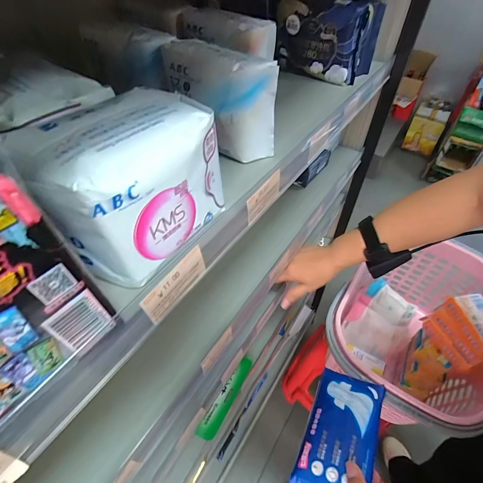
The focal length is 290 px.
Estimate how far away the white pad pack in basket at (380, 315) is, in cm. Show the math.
Opposite edges: (398, 293), (351, 348)
Actual span ≈ 18.5 cm
Span in pixels = √((398 − 351)² + (348 − 293)²) = 72 px
Depth = focal length × actual span / span in pixels = 290 × 18.5 / 72 = 74.5 cm
